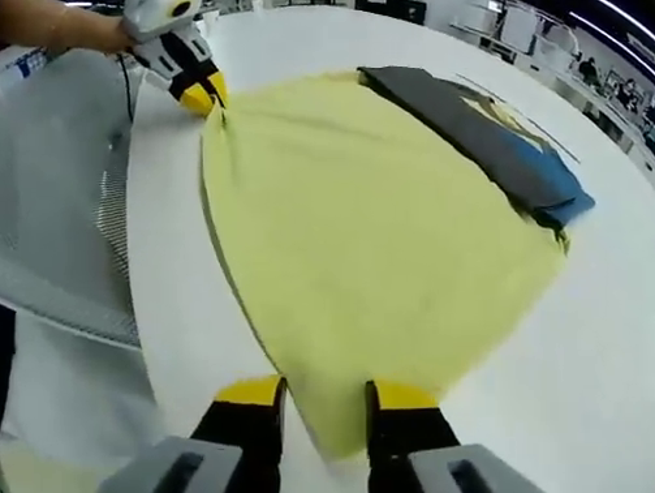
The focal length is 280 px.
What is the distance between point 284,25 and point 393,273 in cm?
90.1

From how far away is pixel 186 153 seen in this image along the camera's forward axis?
8.47 inches

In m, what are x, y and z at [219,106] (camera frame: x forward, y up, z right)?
(0.253, 0.153, -0.116)

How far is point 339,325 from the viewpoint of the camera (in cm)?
13.3

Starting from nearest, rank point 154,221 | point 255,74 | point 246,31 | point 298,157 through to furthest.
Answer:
point 154,221
point 298,157
point 255,74
point 246,31

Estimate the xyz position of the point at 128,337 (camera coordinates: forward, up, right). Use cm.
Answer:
(12.7, -5.4, -12.0)

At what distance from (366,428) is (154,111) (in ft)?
1.301

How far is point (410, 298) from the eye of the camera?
0.469ft

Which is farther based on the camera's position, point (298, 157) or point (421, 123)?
point (421, 123)

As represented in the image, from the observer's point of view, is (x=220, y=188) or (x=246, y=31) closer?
(x=220, y=188)

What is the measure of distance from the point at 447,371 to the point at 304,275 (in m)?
0.092

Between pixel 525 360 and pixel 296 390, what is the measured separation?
5.22 inches

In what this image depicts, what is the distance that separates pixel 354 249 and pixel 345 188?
2.05 inches

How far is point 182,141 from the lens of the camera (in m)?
0.227

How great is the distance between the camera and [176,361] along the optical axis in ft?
0.382

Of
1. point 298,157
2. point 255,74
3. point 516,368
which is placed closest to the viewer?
point 516,368

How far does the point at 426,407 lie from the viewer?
0.082 m

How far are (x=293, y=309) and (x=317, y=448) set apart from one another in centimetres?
7.0

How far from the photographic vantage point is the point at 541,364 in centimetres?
11.9

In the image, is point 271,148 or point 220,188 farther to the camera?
point 271,148

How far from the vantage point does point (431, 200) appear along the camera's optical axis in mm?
188

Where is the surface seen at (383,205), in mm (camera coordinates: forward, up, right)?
(182, 28, 38)

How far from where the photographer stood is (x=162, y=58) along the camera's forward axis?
0.202 meters
